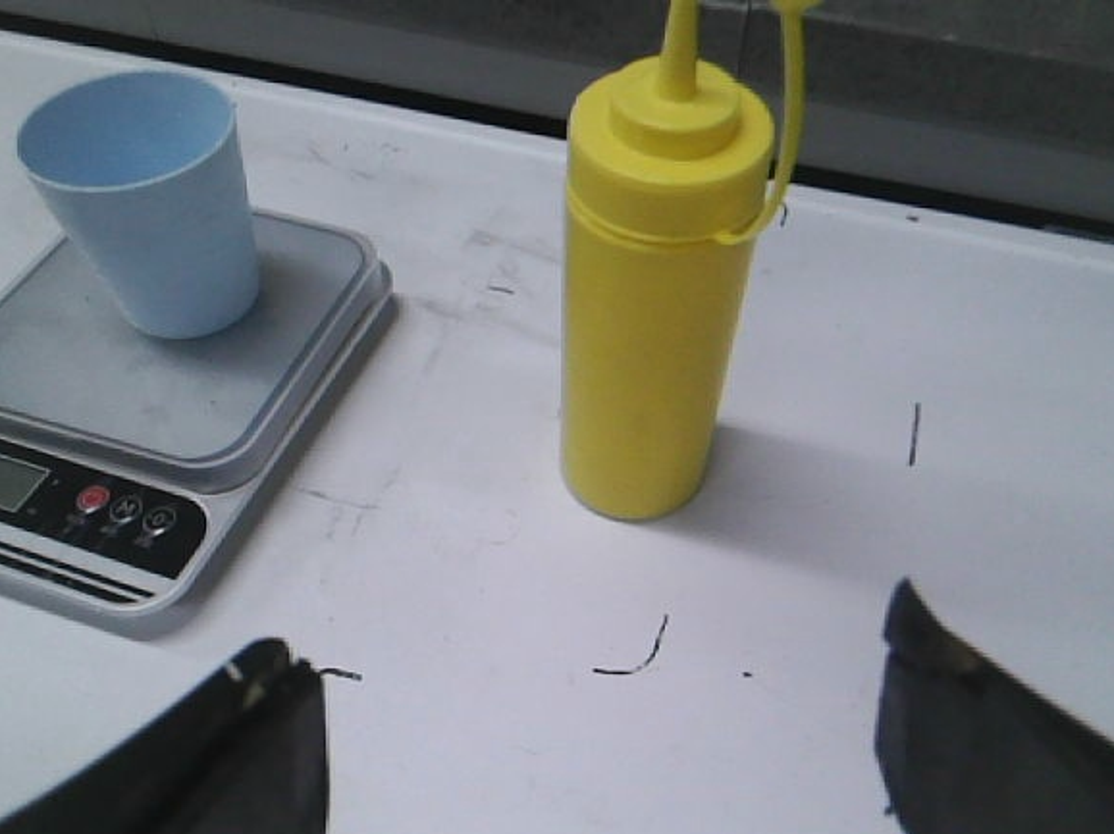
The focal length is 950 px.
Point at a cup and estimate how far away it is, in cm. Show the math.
Pixel: (130, 155)
Edges: (117, 76), (159, 336)
Size in the image = √((159 - 117)² + (336 - 76)²) = 263 px
Physical size ≈ 10.0 cm
Distance from the camera = focal length × physical size / size in the image = 950 × 10.0 / 263 = 36.1 cm
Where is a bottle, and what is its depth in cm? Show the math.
Pixel: (669, 207)
Edges: (565, 240), (749, 263)
Size in the image = √((749 - 565)² + (263 - 240)²) = 185 px
Physical size ≈ 5.7 cm
Distance from the camera = focal length × physical size / size in the image = 950 × 5.7 / 185 = 29.3 cm
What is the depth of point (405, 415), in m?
0.424
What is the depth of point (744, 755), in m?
0.329
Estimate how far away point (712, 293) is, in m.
0.291
